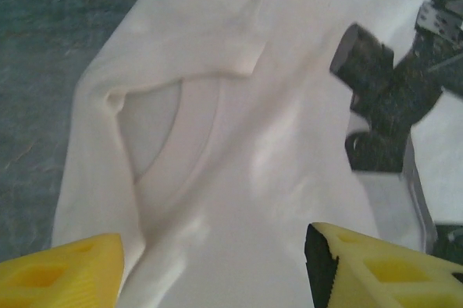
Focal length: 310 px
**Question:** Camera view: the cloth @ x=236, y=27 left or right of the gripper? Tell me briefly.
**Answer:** Looks like right.

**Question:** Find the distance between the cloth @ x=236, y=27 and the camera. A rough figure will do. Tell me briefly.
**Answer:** Roughly 7 inches.

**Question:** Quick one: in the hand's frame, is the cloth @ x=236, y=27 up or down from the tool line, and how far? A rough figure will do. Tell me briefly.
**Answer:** A correction of 2 inches up.

